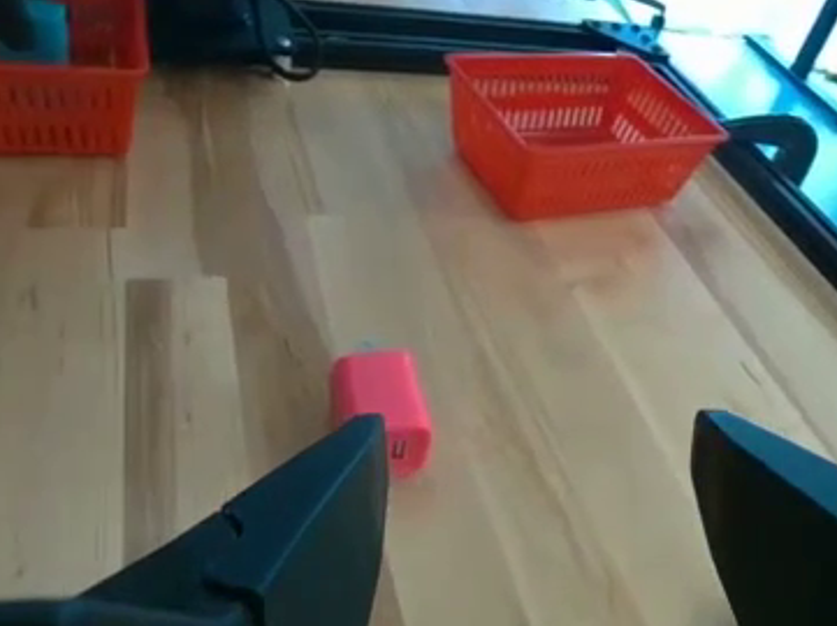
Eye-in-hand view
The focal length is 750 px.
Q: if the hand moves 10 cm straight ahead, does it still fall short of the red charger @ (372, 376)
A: yes
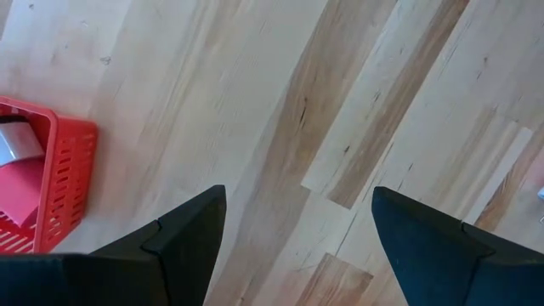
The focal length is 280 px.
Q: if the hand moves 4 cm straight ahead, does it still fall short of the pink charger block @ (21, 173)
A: yes
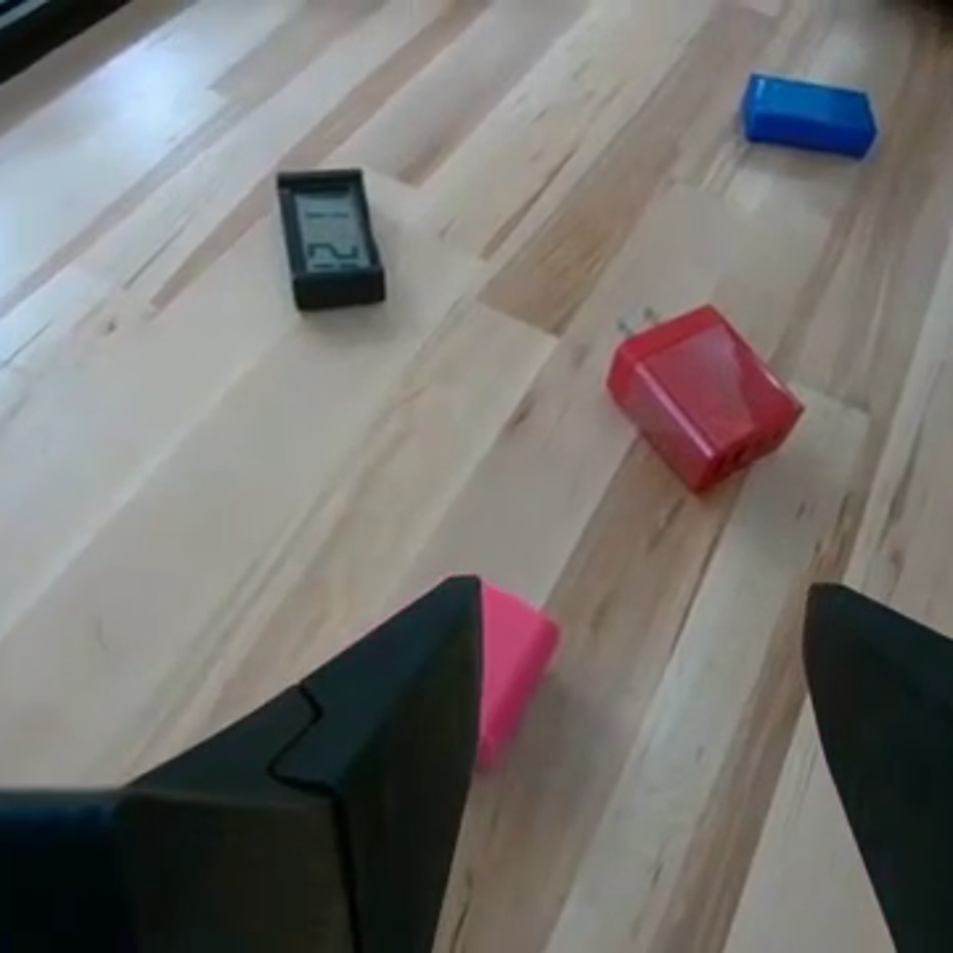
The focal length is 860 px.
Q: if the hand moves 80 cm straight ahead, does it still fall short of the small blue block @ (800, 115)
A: no
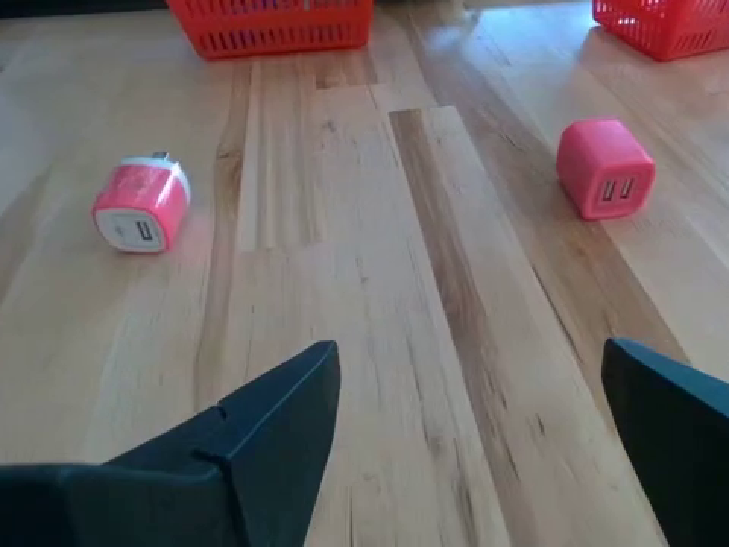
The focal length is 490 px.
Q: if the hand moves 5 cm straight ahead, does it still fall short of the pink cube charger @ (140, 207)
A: yes
